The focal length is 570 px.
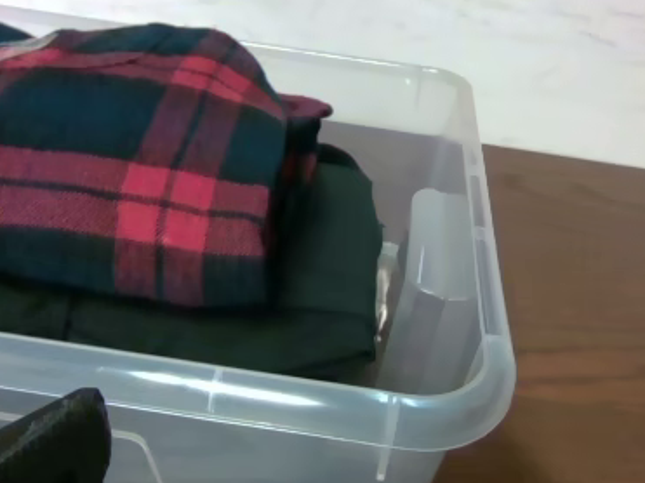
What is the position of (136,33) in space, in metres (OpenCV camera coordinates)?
(-0.086, -0.097, 0.273)

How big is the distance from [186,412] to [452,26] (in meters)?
0.51

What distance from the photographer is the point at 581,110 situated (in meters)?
0.57

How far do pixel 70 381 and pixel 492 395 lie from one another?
4.09 inches

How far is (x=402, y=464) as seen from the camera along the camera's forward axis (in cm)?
14.5

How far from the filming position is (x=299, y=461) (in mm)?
163

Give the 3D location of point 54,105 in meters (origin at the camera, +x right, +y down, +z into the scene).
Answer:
(-0.094, -0.048, 0.209)

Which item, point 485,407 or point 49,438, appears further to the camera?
point 485,407

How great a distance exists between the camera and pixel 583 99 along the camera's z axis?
56.2 centimetres

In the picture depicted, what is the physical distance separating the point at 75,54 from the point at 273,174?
0.11 meters

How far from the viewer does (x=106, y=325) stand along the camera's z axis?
0.20 metres

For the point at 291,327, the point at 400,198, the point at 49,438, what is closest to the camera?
the point at 49,438

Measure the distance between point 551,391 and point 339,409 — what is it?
0.23 m

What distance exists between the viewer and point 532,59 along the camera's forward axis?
550 mm

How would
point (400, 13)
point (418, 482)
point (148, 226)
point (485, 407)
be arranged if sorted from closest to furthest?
1. point (485, 407)
2. point (418, 482)
3. point (148, 226)
4. point (400, 13)

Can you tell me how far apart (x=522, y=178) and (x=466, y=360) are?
418mm

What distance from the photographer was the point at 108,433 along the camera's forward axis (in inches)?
4.03

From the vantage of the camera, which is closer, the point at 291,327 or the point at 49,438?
the point at 49,438

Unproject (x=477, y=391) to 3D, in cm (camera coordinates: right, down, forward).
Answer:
(4.0, 3.9, 14.2)

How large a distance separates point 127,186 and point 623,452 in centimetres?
27.2

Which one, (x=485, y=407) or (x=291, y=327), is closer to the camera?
(x=485, y=407)

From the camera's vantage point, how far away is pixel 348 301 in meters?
0.22

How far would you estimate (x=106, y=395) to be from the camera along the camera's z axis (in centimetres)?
14.0
